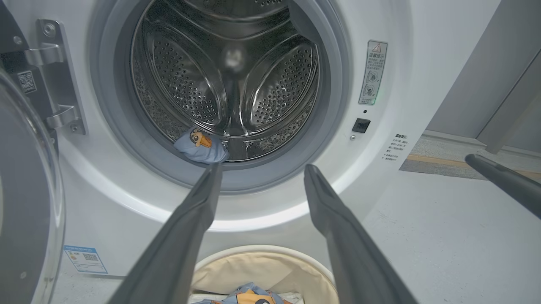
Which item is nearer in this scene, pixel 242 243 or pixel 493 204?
pixel 242 243

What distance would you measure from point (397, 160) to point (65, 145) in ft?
1.621

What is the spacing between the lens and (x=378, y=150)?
0.319 meters

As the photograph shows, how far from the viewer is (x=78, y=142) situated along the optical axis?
273mm

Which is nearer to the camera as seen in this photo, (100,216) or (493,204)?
(100,216)

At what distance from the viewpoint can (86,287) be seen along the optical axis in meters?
0.450

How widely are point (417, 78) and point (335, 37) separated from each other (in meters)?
0.124

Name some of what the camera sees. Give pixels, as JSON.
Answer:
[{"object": "steel drum", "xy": [236, 63]}]

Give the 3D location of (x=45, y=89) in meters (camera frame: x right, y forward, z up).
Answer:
(-0.252, 0.217, 0.066)

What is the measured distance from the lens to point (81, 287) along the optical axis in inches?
17.61

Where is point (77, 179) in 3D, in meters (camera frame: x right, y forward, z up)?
(-0.279, 0.289, -0.046)

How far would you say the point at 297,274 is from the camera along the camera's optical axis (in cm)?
43.4

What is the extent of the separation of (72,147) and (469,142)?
6.427ft

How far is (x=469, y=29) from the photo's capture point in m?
0.232

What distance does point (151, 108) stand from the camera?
0.329 meters

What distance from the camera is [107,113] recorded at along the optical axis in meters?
0.258

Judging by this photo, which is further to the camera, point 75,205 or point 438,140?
point 438,140

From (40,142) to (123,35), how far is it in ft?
0.494
